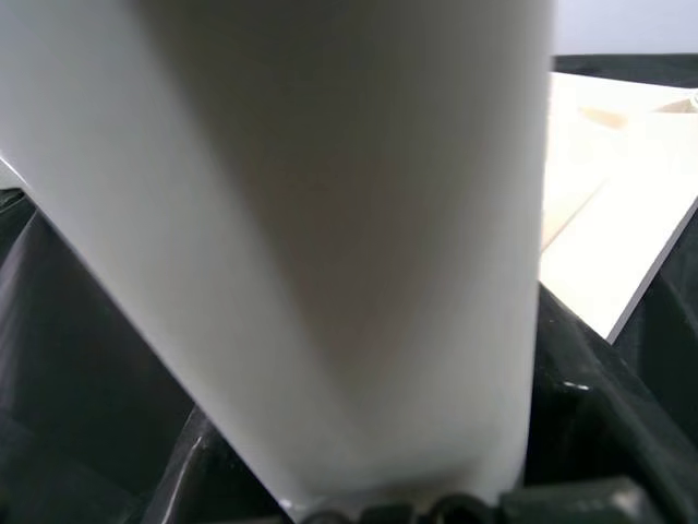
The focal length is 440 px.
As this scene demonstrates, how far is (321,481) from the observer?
6.3cm

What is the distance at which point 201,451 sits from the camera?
0.206ft

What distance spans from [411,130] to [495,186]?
0.01m

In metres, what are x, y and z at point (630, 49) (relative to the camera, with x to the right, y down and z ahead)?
(0.238, -0.174, 0.371)

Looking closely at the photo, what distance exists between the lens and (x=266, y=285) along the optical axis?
5.0 centimetres

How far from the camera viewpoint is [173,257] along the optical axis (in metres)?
0.05

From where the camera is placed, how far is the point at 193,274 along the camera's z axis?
5.1cm

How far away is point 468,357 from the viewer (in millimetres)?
59

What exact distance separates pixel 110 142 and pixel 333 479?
0.171 feet

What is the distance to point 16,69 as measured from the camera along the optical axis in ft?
0.13

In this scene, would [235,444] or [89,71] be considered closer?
[89,71]

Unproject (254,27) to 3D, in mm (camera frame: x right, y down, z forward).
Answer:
(-8, -20, 38)

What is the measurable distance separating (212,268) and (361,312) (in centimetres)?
1.8

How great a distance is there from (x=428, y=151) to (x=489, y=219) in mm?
13

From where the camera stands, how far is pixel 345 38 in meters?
0.04

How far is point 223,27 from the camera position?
0.125ft

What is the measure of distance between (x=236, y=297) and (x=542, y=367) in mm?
44

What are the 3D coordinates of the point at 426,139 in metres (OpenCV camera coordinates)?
(0.008, -0.012, 0.045)

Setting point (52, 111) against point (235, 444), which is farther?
point (235, 444)
